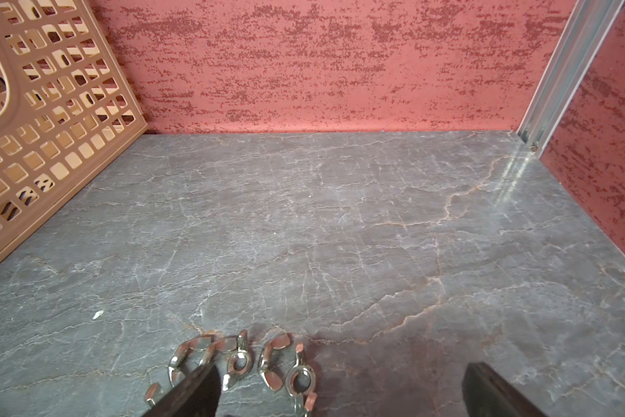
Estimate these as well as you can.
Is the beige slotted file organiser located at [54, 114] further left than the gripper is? Yep.
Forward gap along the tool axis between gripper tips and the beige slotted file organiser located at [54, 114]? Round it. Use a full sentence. The approach depth from the fingertips to the beige slotted file organiser located at [54, 114] is about 25 centimetres.
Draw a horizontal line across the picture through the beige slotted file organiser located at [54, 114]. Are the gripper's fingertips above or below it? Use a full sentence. The gripper's fingertips appear below the beige slotted file organiser located at [54, 114] in the picture.
